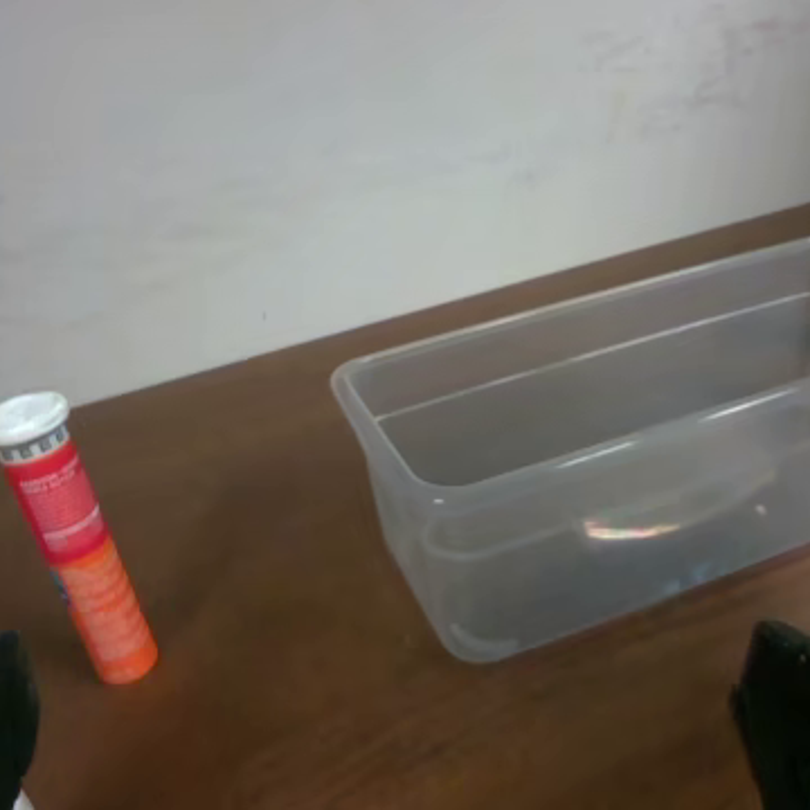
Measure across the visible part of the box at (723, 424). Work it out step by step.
Actual span ≈ 15.6 cm
Opposite edges: (672, 275), (768, 555)
Span in pixels = sqrt((768 - 672)^2 + (555 - 275)^2) = 296 px
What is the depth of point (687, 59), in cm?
70.3
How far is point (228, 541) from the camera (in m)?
0.419
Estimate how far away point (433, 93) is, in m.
0.625
